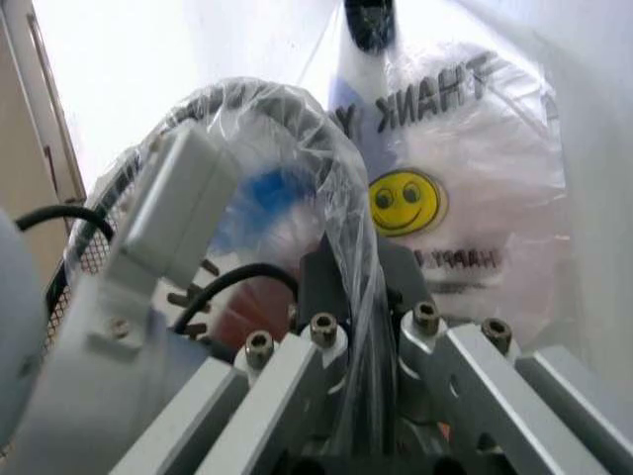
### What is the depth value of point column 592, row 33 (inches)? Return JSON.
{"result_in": 11.9}

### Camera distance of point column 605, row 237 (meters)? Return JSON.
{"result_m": 0.327}

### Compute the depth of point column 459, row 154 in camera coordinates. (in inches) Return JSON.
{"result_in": 13.4}

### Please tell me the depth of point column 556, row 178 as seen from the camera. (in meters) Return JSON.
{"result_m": 0.285}

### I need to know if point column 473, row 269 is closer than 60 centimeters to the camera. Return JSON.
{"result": true}

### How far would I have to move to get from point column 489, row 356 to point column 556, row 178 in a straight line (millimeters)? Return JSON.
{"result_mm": 282}

